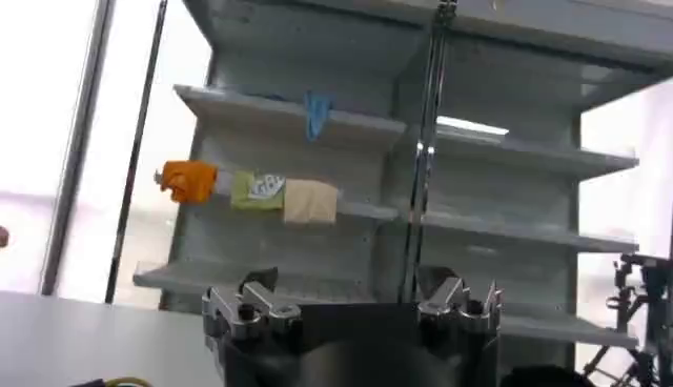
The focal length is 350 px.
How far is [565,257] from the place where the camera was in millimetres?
1517

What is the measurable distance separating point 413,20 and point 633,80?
927 millimetres

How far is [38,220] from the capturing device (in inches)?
71.15

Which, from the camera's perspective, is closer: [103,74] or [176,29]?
[176,29]

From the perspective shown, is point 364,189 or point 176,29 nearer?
point 176,29

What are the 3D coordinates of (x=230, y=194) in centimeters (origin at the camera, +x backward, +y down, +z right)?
(-125.4, -2.2, -39.5)

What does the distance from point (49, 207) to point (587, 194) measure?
2.61m

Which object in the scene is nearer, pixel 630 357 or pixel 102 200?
pixel 630 357

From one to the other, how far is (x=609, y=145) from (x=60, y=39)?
275.1 cm

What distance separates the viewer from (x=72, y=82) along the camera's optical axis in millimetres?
1851

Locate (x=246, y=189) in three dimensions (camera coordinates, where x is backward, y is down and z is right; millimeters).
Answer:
(-1247, -37, -336)

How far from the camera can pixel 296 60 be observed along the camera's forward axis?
1.67 metres

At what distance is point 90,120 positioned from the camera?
6.016 ft

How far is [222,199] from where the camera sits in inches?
49.81

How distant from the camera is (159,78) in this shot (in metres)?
1.21

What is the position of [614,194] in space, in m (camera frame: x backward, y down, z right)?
(-1.490, -0.027, 1.185)

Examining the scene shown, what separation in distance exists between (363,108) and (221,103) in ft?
2.23

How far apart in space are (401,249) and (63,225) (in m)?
1.75

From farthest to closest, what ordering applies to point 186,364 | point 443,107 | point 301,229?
point 301,229, point 443,107, point 186,364

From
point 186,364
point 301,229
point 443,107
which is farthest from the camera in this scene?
point 301,229

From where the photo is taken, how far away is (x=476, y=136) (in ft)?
4.40

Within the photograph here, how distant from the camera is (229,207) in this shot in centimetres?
160.4

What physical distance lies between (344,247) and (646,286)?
1236mm
